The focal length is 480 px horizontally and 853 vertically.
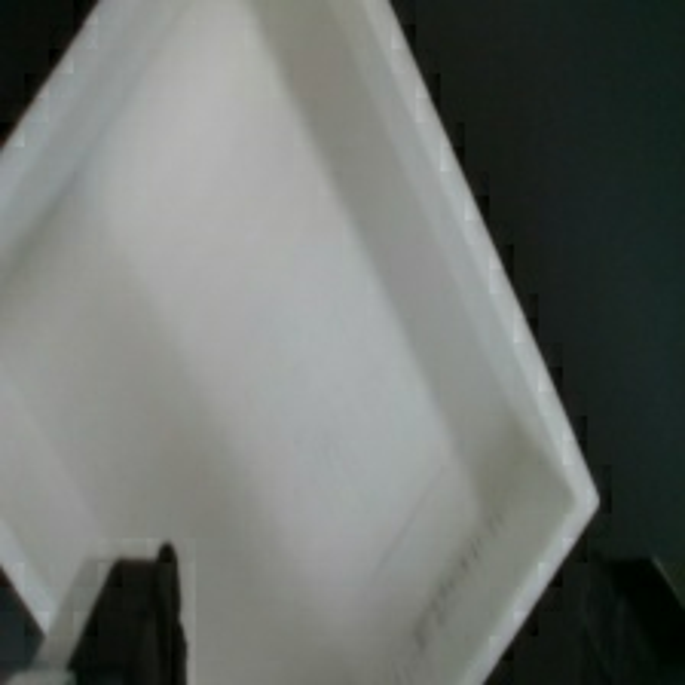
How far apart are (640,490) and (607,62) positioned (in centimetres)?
11.4

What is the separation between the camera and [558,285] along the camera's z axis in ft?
0.71

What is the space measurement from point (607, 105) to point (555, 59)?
0.03 meters

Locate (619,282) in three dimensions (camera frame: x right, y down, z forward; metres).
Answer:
(0.124, -0.014, 0.221)

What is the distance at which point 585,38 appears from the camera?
0.690 feet

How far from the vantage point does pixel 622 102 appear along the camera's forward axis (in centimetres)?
21.4

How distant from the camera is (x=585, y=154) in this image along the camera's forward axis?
214 mm

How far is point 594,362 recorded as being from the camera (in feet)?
0.73

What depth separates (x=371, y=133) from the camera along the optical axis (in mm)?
192

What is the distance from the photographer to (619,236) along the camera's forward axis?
21.9 cm

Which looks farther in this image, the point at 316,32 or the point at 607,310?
the point at 607,310

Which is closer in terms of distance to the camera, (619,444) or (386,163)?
(386,163)

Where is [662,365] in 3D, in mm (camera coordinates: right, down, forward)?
(147, 7, 226)

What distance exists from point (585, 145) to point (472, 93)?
2.11 inches

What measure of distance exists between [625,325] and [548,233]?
0.05 m

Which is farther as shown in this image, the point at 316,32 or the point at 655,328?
the point at 655,328

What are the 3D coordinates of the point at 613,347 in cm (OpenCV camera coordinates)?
(12.2, 0.3, 22.4)

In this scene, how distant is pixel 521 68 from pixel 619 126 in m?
0.05

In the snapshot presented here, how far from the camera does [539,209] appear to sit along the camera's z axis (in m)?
0.21

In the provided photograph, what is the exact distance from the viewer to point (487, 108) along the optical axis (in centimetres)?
20.6
